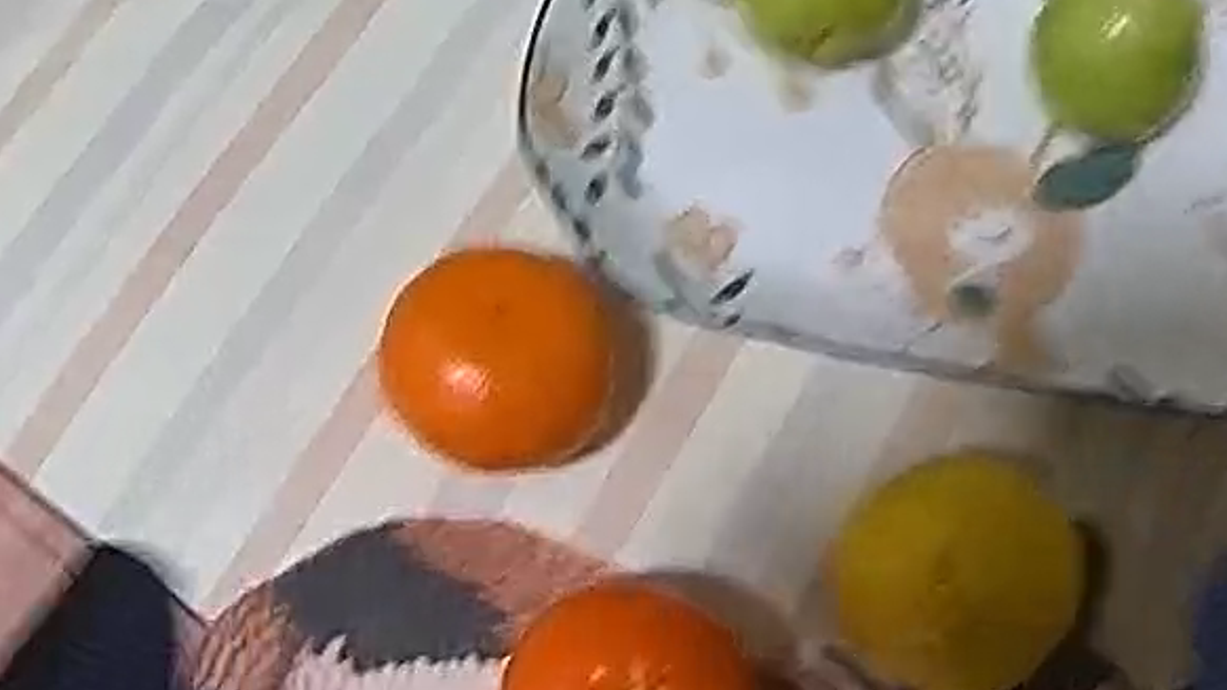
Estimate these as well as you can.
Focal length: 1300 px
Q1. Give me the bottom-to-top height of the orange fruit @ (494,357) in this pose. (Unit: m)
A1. around 0.047 m

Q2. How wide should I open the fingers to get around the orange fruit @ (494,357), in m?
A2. around 0.061 m

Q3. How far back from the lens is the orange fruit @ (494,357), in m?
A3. around 0.316 m

